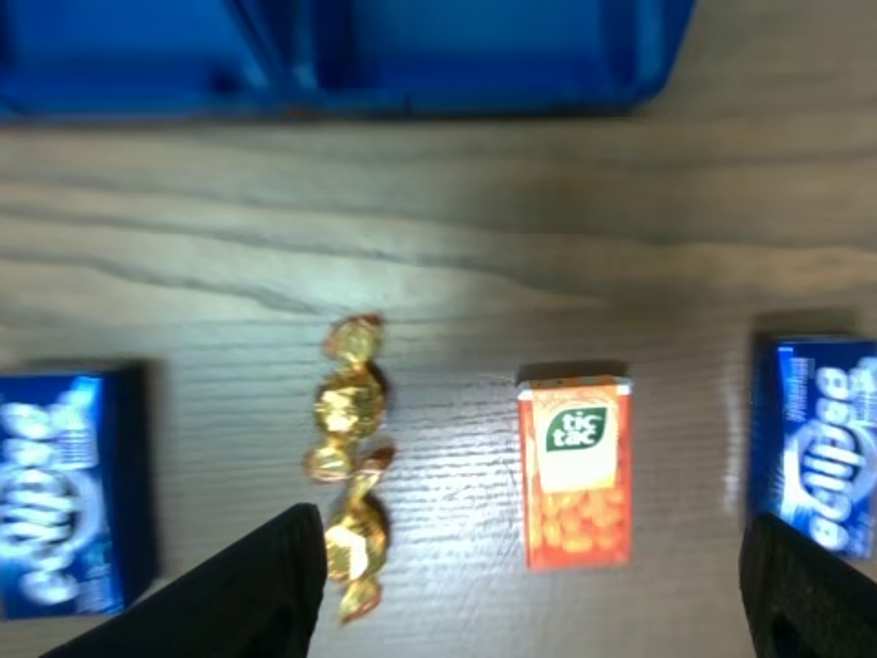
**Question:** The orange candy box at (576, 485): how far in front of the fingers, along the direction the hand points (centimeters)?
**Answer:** 8.6 cm.

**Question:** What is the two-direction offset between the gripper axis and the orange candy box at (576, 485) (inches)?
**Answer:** Right: 0.5 in; down: 2.4 in.

